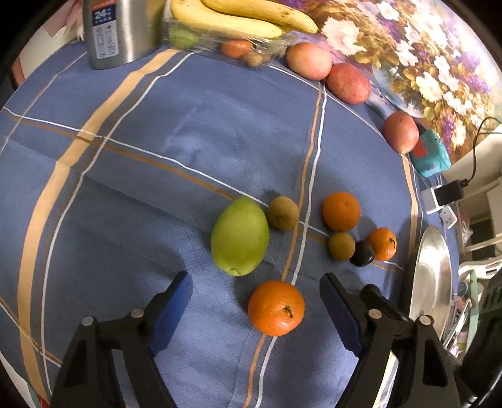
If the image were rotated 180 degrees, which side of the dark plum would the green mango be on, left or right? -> Right.
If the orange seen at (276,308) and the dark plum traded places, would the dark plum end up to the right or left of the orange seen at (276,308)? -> Left.
